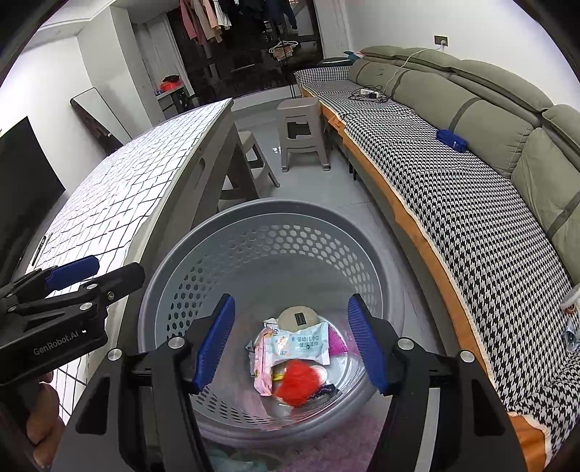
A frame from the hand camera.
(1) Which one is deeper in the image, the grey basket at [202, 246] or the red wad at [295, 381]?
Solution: the red wad
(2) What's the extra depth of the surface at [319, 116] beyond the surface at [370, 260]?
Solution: 45.4 inches
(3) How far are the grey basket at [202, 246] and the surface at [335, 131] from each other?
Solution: 57.7 inches
